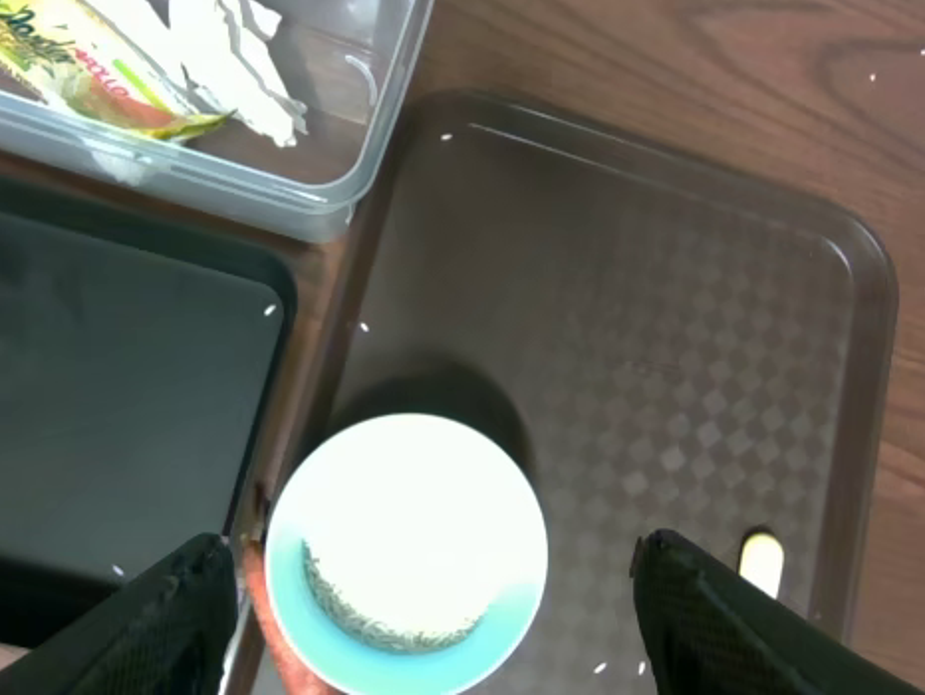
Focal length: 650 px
The black tray at (38, 334) is positioned to the gripper's left.
The axial distance from the jaws to the black tray at (38, 334) is 20.8 cm.
